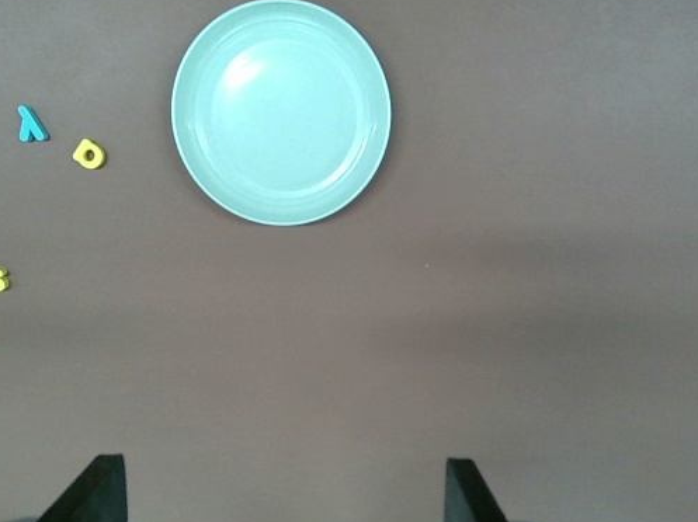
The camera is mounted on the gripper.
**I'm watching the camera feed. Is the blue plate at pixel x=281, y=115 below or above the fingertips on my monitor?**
The blue plate at pixel x=281, y=115 appears above the fingertips in the picture.

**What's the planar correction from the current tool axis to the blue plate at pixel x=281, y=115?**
Depth aside, aligning with the blue plate at pixel x=281, y=115 needs a move of 28 millimetres left and 166 millimetres up.

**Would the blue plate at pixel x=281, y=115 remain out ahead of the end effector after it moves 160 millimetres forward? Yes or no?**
Yes.

